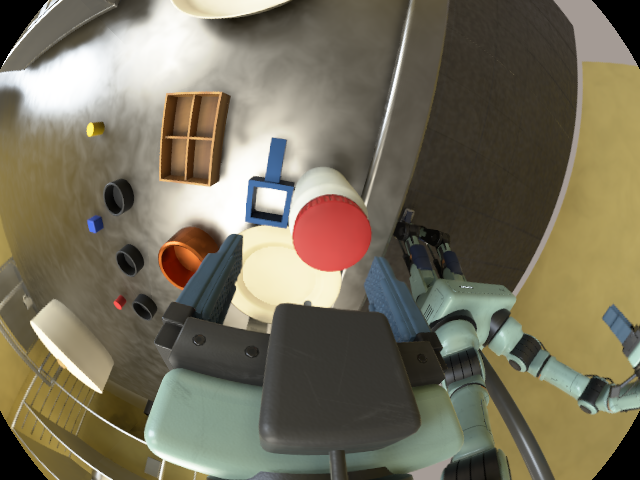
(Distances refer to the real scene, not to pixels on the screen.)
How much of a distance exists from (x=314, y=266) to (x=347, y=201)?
6.5cm

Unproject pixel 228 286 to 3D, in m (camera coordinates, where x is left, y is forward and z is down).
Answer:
(0.055, 0.121, 0.028)

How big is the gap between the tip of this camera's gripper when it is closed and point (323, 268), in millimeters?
43

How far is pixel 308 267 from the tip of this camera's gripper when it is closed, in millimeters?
215

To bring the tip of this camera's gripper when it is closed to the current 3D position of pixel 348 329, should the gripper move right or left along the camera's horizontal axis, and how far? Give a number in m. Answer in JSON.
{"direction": "right", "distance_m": 0.016}

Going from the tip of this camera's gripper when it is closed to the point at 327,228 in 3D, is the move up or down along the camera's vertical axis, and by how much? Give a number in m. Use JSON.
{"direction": "up", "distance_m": 0.026}

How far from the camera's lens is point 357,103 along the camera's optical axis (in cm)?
26.0

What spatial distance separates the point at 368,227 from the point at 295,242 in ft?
0.206

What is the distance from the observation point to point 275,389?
3.2 cm

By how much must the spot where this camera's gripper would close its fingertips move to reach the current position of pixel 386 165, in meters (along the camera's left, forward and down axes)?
(-0.103, 0.128, -0.121)

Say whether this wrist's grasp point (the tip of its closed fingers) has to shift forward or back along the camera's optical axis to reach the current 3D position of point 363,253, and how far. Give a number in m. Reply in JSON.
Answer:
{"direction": "forward", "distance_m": 0.035}

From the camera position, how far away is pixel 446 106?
101.2cm

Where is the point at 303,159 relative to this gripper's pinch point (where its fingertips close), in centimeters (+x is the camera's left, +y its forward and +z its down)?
(1.4, 13.7, -13.0)

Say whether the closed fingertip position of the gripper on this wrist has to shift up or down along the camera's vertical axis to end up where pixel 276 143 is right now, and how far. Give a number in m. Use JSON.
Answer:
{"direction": "up", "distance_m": 0.142}

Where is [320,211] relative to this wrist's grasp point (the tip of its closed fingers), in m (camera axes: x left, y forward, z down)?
(-0.010, 0.015, -0.039)

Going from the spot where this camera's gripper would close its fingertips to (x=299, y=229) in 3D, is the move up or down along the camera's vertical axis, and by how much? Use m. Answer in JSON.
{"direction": "up", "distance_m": 0.025}

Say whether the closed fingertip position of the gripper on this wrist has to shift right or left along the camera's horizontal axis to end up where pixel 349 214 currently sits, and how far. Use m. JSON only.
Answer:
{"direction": "right", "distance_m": 0.033}

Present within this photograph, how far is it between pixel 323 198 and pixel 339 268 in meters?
0.066

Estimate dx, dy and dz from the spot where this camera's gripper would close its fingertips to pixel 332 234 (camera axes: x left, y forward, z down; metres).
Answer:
(-0.020, 0.025, -0.021)

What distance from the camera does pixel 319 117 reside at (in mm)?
268
